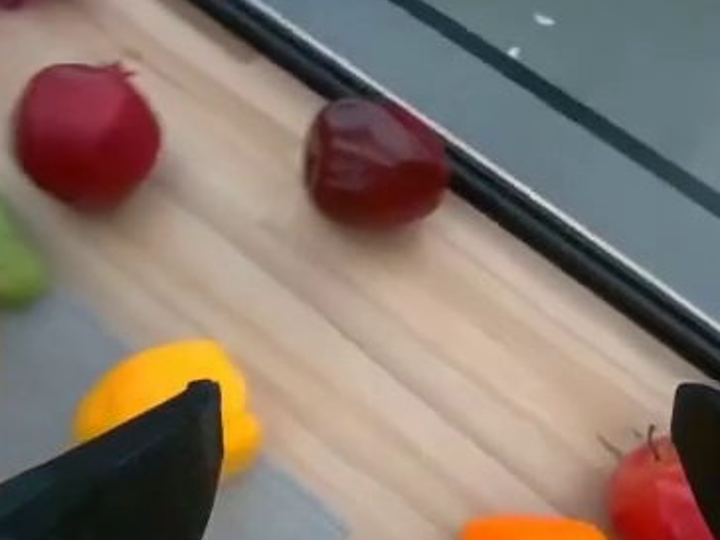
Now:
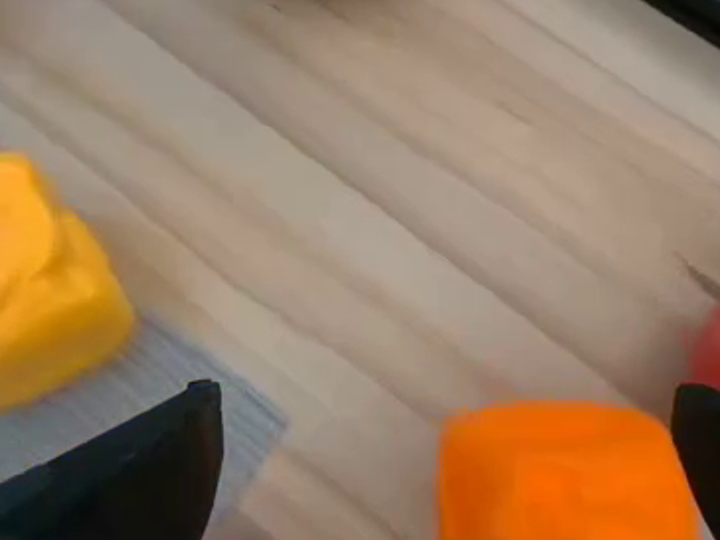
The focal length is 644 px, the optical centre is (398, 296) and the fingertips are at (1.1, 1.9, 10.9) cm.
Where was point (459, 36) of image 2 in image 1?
[461, 286]
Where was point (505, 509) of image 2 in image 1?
out of view
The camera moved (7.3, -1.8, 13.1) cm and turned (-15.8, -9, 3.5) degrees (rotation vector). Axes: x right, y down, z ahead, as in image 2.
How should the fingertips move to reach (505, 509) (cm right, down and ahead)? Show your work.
Match in image 1: out of view, so can't triangulate
Depth ≈ 16.1 cm
Right of the camera = (x - centre x) * depth / focal length = (505 - 398) * 16.1 / 644 = 2.7 cm
Down from the camera = (y - centre y) * depth / focal length = (509 - 296) * 16.1 / 644 = 5.3 cm
Offset = (right, down, depth) - fingertips = (2.7, 5.3, 16.1) - (1.1, 1.9, 10.9) = (1.6, 3.4, 5.2) cm
Is that point where the fingertips would close? no
